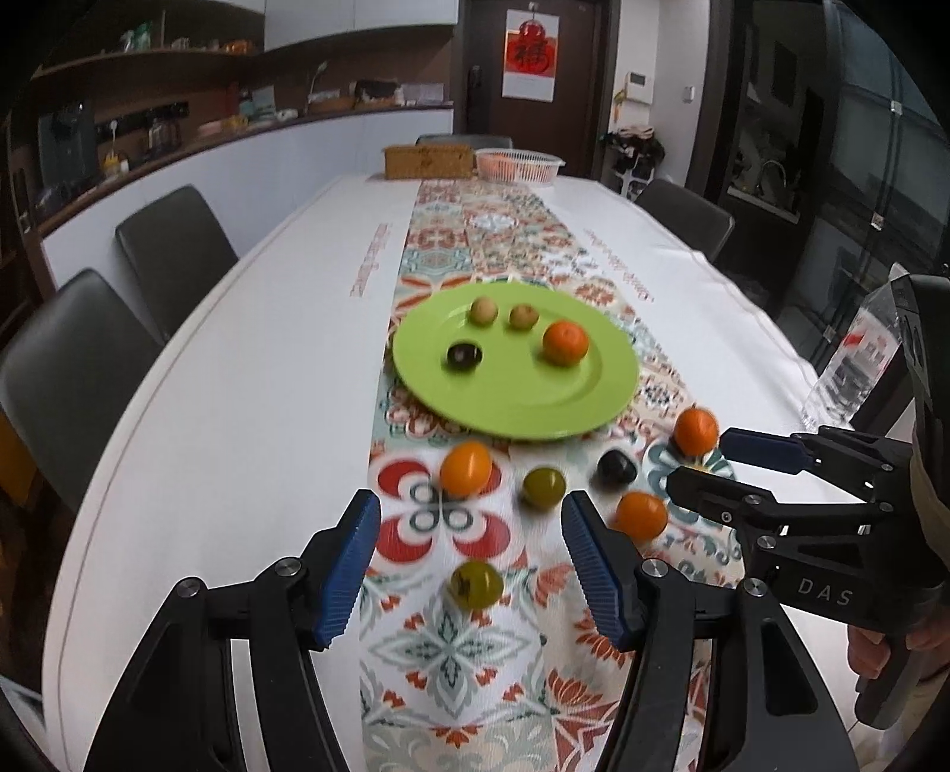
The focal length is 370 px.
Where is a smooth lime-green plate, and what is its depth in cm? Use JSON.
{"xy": [516, 395], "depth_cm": 29.1}
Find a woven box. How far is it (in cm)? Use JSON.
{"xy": [407, 162], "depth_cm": 85.3}
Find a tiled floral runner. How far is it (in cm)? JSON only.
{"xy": [519, 685], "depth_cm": 14.9}
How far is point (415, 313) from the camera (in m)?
0.340
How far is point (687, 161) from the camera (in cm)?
138.4
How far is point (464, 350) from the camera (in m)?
0.294
